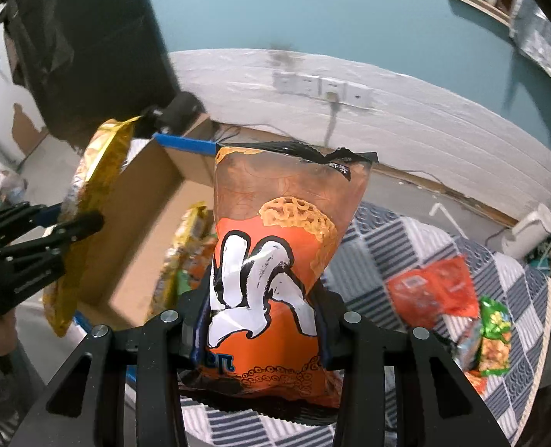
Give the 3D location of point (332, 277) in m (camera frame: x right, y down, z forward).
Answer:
(0.078, 0.073, 0.314)

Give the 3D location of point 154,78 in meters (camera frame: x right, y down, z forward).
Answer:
(-0.515, -0.621, 0.791)

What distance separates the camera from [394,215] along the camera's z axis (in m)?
0.339

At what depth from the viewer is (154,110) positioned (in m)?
0.856

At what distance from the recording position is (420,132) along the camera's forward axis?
0.658 m

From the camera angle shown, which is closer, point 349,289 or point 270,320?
point 270,320

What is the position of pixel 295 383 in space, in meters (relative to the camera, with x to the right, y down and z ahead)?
(0.008, 0.060, 0.075)

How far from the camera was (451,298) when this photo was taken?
0.253 meters

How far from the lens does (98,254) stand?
301mm

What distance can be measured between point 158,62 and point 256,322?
1105 mm

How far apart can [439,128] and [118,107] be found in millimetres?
1182

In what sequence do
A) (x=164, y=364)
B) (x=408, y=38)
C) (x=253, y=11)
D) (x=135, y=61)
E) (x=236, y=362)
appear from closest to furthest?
1. (x=164, y=364)
2. (x=236, y=362)
3. (x=408, y=38)
4. (x=253, y=11)
5. (x=135, y=61)

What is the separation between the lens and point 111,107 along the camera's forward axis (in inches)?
27.00

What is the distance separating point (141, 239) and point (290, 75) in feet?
2.278

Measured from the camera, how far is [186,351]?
66mm

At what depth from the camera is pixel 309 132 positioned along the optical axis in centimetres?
89.3

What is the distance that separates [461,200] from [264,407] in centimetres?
104.3

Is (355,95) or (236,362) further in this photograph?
(355,95)

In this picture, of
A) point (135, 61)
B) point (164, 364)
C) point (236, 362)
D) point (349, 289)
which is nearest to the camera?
point (164, 364)

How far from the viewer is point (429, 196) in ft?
2.623

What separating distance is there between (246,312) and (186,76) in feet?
3.647

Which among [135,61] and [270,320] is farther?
[135,61]

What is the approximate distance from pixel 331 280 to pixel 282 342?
0.806ft
